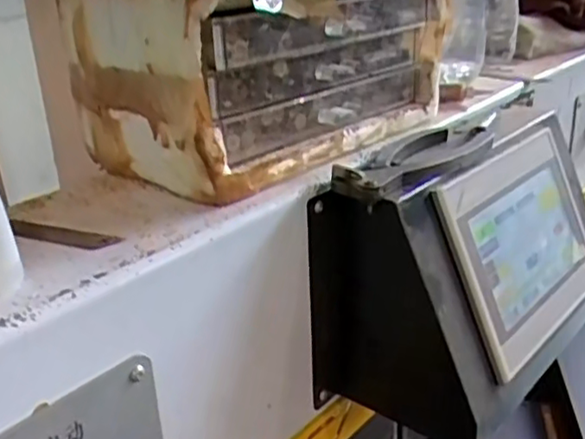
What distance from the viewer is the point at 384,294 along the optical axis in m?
0.490

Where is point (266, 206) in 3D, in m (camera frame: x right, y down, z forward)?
(-0.017, -0.008, 0.432)

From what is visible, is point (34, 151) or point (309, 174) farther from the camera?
point (34, 151)

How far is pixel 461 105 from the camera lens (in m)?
0.631

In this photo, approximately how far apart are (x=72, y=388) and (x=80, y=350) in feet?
0.065

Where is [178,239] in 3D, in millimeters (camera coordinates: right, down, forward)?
(-66, 12, 381)

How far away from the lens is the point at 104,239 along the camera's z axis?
0.379 meters

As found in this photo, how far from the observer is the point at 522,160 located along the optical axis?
1.880ft

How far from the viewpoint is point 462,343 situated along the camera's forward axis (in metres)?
0.460

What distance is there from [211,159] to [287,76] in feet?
0.332

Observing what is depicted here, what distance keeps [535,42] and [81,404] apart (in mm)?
693

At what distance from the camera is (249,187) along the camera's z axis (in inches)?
16.93

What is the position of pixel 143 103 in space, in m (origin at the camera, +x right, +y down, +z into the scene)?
(-0.099, -0.077, 0.435)

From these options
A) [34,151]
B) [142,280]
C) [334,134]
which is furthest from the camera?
[34,151]

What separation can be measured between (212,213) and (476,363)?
21.5 centimetres

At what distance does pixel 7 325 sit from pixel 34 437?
61 millimetres

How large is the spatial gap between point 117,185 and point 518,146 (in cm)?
33.8

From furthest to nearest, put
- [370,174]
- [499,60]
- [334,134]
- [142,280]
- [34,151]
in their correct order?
[34,151] → [499,60] → [334,134] → [370,174] → [142,280]

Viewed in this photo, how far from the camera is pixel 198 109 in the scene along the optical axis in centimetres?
39.4

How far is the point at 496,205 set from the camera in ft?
1.719

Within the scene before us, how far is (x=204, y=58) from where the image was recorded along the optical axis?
0.411 meters

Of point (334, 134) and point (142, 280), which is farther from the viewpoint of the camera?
point (334, 134)

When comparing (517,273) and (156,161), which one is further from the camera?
(517,273)
